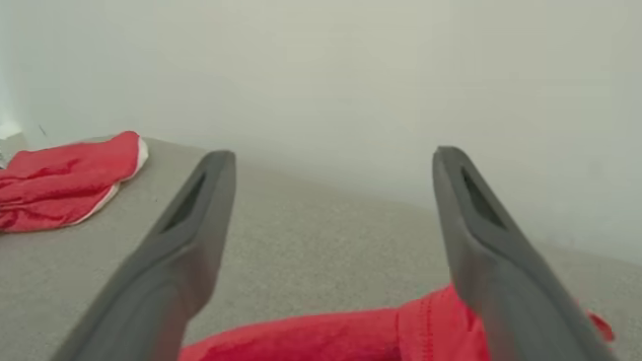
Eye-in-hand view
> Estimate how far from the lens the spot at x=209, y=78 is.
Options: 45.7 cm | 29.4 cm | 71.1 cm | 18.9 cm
71.1 cm
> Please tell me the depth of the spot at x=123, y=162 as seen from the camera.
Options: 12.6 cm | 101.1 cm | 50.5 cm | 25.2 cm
50.5 cm
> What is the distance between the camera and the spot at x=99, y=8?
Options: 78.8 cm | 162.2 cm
78.8 cm
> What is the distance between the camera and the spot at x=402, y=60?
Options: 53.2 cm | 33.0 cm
53.2 cm
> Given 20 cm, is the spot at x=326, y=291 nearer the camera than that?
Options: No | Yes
No
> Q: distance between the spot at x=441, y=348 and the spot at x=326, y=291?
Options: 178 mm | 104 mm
104 mm
